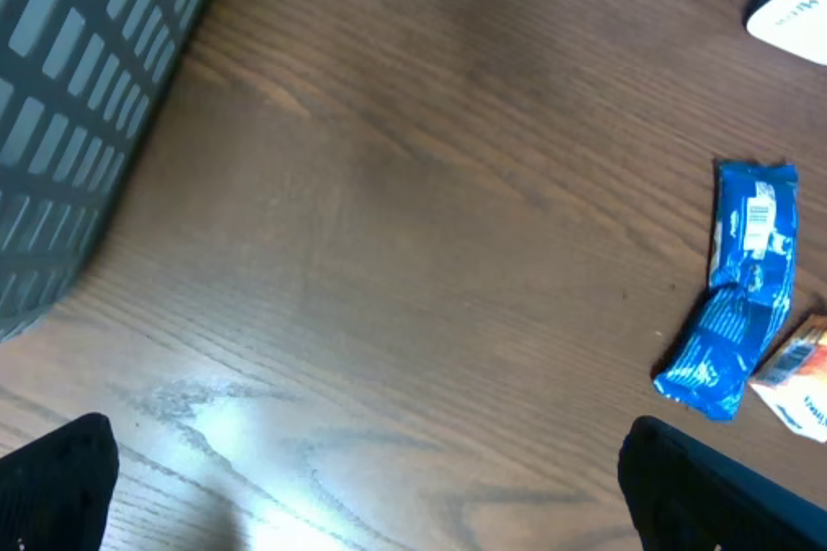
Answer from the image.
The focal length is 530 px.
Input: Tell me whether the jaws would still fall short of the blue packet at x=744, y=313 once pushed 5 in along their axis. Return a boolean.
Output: true
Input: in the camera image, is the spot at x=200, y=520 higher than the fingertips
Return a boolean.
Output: False.
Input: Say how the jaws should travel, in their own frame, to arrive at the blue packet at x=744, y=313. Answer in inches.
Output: Shift 10.6 in to the right, 4.9 in down and 9.7 in forward.
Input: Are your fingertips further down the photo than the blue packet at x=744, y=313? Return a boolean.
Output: True.
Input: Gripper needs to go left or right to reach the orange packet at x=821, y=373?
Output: Confirmed: right.
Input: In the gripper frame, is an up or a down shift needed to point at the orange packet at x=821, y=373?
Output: Shift down.
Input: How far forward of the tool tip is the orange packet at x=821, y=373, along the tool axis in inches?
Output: Still 8.7 in.
